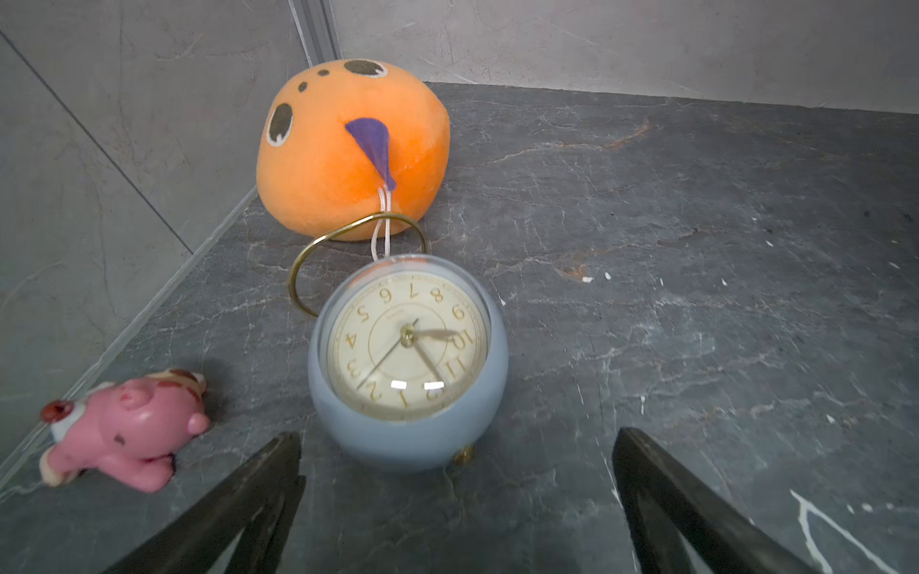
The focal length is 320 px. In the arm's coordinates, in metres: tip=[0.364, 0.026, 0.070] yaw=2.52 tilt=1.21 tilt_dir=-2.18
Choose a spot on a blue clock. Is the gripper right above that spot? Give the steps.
Blue clock: at (408, 362)
Where the gripper would land: (462, 498)
Gap right in the image ≈ -0.020 m
Gap up in the image ≈ 0.036 m
Image right, in the arm's axes = (cos(yaw), sin(yaw)) = (cos(2.52), sin(2.52)) = (-0.813, 0.582)
Image up, in the arm's axes = (-sin(yaw), cos(yaw)) = (-0.582, -0.813)
Move = gap right × image right + gap up × image up = -0.020 × (-0.813, 0.582) + 0.036 × (-0.582, -0.813) = (-0.005, -0.041) m
Goal = tip + move = (0.364, 0.026) + (-0.005, -0.041) = (0.359, -0.015) m
Distance to move = √((-0.005)² + (-0.041)²) = 0.041 m
Lined up (within 0.02 m)? 0.041 ≥ 0.02, so no
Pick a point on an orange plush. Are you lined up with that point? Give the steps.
Orange plush: at (353, 149)
Where the gripper would land: (462, 498)
Gap right in the image ≈ -0.052 m
Gap up in the image ≈ 0.125 m
Image right, in the arm's axes = (cos(yaw), sin(yaw)) = (cos(2.52), sin(2.52)) = (-0.813, 0.582)
Image up, in the arm's axes = (-sin(yaw), cos(yaw)) = (-0.582, -0.813)
Move = gap right × image right + gap up × image up = -0.052 × (-0.813, 0.582) + 0.125 × (-0.582, -0.813) = (-0.030, -0.132) m
Goal = tip + move = (0.364, 0.026) + (-0.030, -0.132) = (0.334, -0.106) m
Distance to move = √((-0.030)² + (-0.132)²) = 0.135 m
Lined up (within 0.02 m)? 0.135 ≥ 0.02, so no
